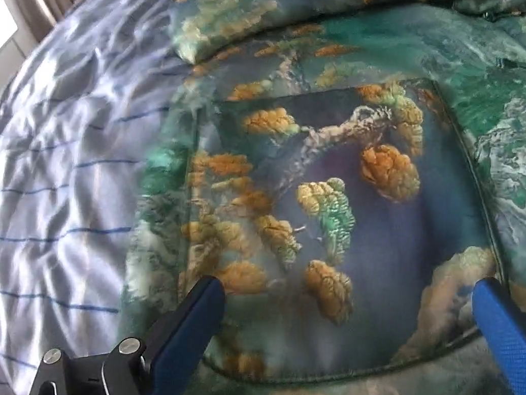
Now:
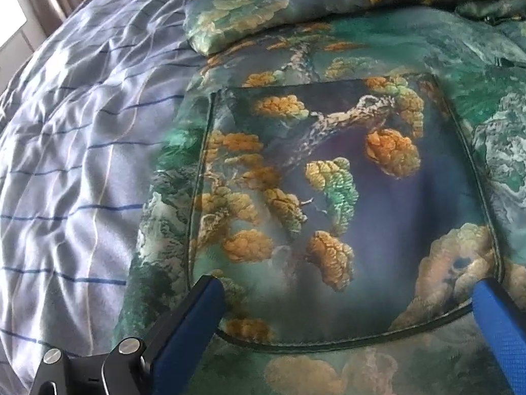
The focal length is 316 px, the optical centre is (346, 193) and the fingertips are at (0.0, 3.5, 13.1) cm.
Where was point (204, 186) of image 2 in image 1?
[192, 213]
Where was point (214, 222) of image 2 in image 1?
[204, 253]
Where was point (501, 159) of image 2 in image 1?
[506, 173]
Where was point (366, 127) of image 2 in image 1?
[361, 142]
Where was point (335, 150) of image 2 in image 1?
[328, 169]
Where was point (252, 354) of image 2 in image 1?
[250, 389]
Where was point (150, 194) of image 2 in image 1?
[136, 221]
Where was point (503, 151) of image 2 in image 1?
[508, 164]
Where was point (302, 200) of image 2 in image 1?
[296, 226]
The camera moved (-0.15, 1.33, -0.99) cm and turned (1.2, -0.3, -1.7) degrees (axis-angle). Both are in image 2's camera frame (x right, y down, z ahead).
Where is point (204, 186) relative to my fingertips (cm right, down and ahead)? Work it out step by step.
In image 1: (192, 213)
Lens distortion: large, but it mostly cancels out here
Without the rotation = (192, 213) rotated by (-1.2, 0.3, 1.7) degrees = (193, 215)
Shift in y = 215 − 186 = 29 px
Pixels from centre = 215 − 193 = 22 px
Depth = (focal length × move down − pixels from centre × move ahead) / shift = (316 × 1.33 − 22 × (-0.99)) / 29 = (420.28 − (-21.78)) / 29 = 442.06 / 29 = 15.2 cm
Right of the camera ≈ -7.3 cm
Down from the camera ≈ -0.4 cm
Offset = (right, down, depth) − fingertips = (-7.3, -0.4, 15.2) − (0.0, 3.5, 13.1) = (-7.3, -3.9, 2.1) cm
Between the fingers? no
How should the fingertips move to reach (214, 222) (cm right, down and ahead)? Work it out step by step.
In image 1: (204, 253)
Lens distortion: too large to triangulate
Depth ≈ 13.6 cm
Right of the camera ≈ -6.1 cm
Down from the camera ≈ 1.3 cm
Offset = (right, down, depth) − fingertips = (-6.1, 1.3, 13.6) − (0.0, 3.5, 13.1) = (-6.1, -2.2, 0.5) cm
Between the fingers? no
